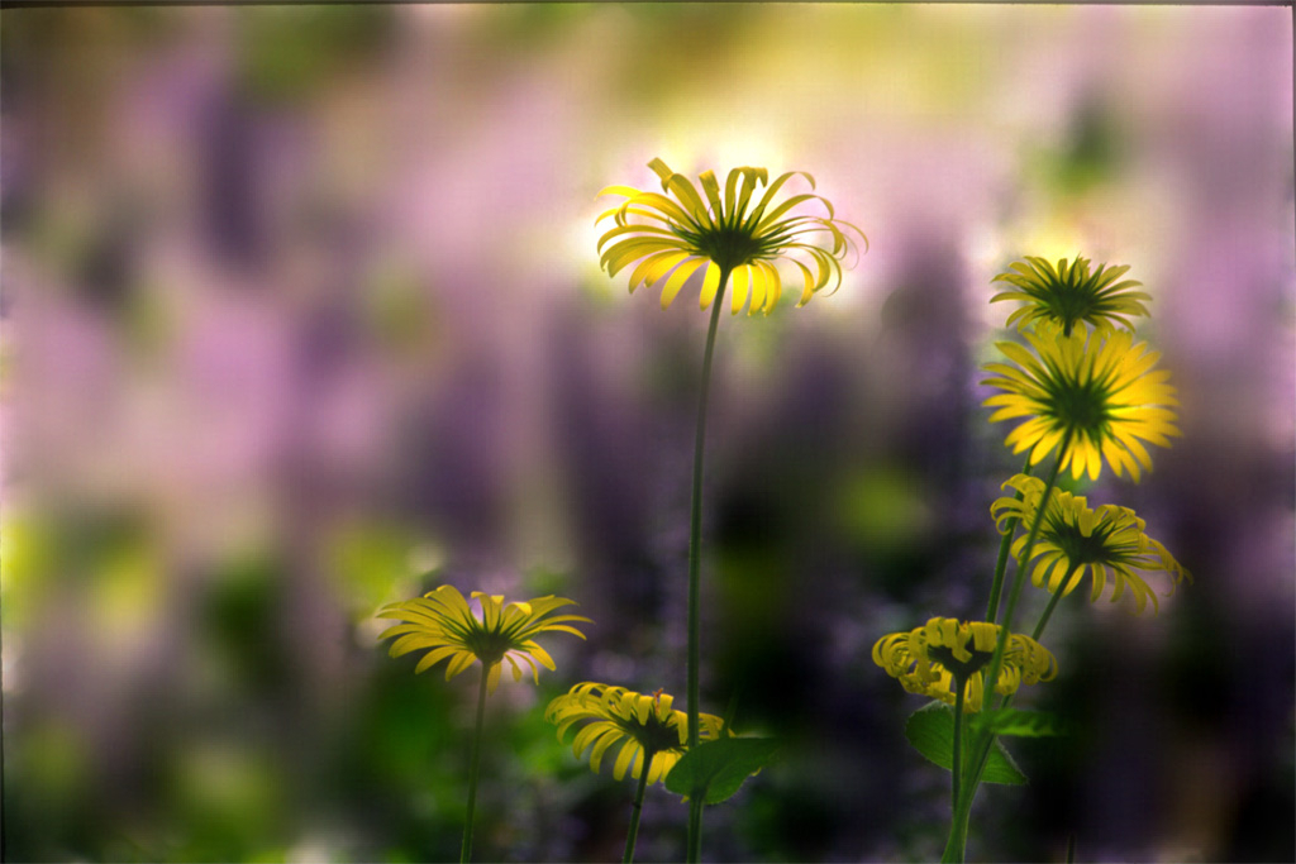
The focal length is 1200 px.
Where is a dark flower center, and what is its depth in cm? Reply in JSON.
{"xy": [1085, 544], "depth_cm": 27.8}
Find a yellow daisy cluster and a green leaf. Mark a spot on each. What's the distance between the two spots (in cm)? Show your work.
Yellow daisy cluster: at (961, 659), depth: about 27.3 cm
Green leaf: at (940, 744), depth: about 27.8 cm
Offset across the image: about 2.1 cm
Depth offset = 27.8 - 27.3 = 0.5 cm
Total distance = sqrt(offset across the image^2 + depth offset^2) = sqrt(2.1^2 + 0.5^2) = 2.2 cm
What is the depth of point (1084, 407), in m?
0.255
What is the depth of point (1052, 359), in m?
0.255
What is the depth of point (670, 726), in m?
0.286
